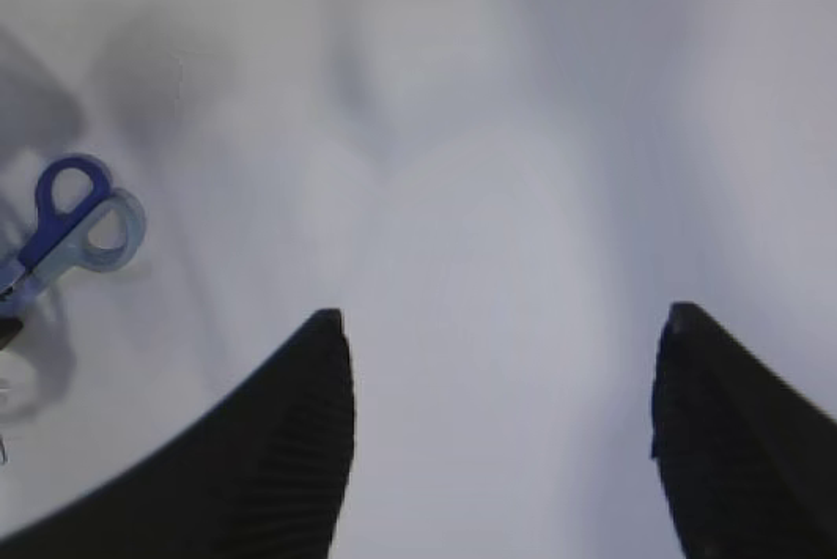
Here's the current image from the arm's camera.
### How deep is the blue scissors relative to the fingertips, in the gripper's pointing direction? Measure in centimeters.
19.5 cm

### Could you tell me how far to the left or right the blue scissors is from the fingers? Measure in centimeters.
left: 18.5 cm

